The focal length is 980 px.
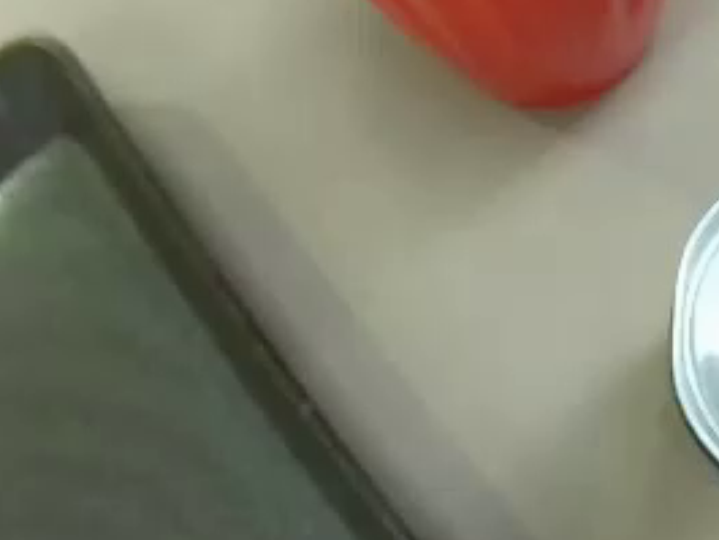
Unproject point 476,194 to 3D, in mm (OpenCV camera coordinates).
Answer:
(31, -20, 258)

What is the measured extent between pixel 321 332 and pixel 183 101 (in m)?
0.081

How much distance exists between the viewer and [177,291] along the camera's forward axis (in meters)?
0.266

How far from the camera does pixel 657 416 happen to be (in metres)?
0.234

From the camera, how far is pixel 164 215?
0.829ft

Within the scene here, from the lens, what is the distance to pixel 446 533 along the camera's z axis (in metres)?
0.240

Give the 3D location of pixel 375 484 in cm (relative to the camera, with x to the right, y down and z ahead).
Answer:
(0.3, 5.4, 24.4)

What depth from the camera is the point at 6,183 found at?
28.5 cm

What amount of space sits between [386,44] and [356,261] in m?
0.063

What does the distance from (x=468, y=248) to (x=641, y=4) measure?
7.9cm

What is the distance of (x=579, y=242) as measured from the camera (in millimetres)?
250

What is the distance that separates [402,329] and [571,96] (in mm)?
75

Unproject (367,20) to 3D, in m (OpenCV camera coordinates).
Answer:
(0.001, -0.071, 0.276)

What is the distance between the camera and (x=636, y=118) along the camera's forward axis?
25.5cm

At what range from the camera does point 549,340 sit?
0.246 m

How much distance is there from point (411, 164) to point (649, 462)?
0.331ft

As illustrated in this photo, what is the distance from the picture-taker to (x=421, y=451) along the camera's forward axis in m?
0.246
